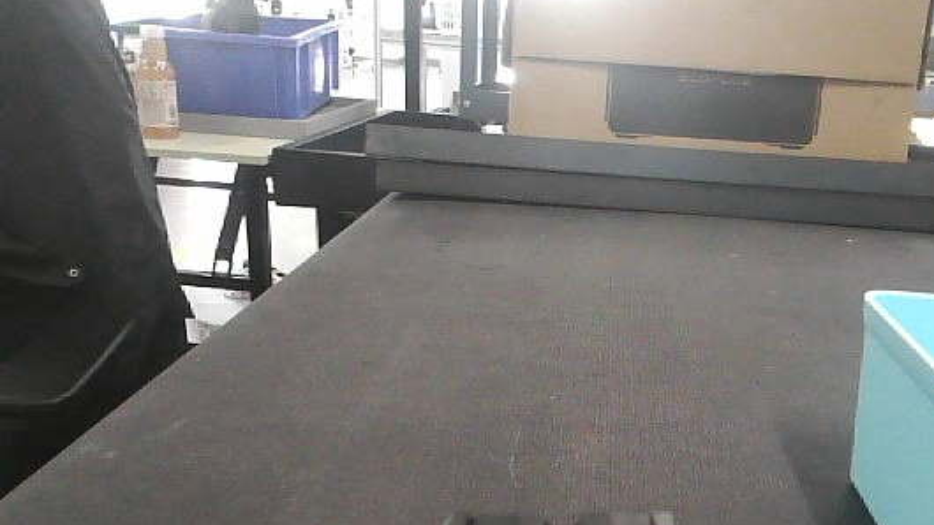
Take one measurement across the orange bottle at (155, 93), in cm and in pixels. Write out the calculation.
Real span: about 17.5 cm
Edges: (149, 24), (159, 137)
Span in the image = sqrt((159 - 149)^2 + (137 - 24)^2) = 113 px
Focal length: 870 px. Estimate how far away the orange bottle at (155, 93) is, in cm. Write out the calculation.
Distance from the camera = focal length * real span / span in the image = 870 * 17.5 / 113 = 134.7 cm
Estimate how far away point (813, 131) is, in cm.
97.4
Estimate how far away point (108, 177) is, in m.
0.922
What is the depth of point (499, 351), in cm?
58.3
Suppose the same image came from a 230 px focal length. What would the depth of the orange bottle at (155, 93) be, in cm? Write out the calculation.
Distance from the camera = focal length * real span / span in the image = 230 * 17.5 / 113 = 35.6 cm
